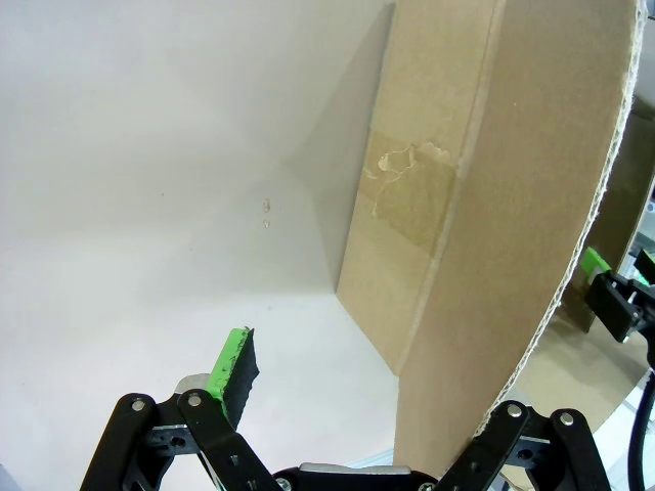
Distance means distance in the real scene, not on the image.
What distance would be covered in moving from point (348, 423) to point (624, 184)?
43.3 cm

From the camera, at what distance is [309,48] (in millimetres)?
217

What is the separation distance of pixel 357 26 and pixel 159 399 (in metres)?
0.348

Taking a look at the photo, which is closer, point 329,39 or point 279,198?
point 329,39

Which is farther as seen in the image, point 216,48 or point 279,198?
point 279,198

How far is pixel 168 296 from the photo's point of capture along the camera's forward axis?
0.850ft

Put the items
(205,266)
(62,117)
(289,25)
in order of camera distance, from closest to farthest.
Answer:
(62,117), (289,25), (205,266)

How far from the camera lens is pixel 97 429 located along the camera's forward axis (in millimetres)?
284

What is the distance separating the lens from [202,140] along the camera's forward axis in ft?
0.717

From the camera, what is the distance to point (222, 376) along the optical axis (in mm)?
106

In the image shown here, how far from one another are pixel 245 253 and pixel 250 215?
0.031 meters

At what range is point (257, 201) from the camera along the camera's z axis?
0.255 metres

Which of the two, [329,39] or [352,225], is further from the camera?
[352,225]

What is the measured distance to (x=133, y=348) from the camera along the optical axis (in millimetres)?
266

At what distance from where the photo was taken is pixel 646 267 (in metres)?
0.280

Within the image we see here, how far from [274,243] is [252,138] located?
0.083 meters

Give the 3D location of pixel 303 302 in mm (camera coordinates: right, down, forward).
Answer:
(-21, 44, 317)

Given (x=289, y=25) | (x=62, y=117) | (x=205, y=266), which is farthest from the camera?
(x=205, y=266)

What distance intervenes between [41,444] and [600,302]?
551 millimetres

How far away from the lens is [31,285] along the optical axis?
0.204m

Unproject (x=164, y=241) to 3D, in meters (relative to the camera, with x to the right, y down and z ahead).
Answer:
(-0.112, -0.006, 0.239)

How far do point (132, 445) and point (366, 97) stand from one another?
0.819ft

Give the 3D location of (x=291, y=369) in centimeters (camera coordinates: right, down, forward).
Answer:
(-3.6, 11.7, 35.2)
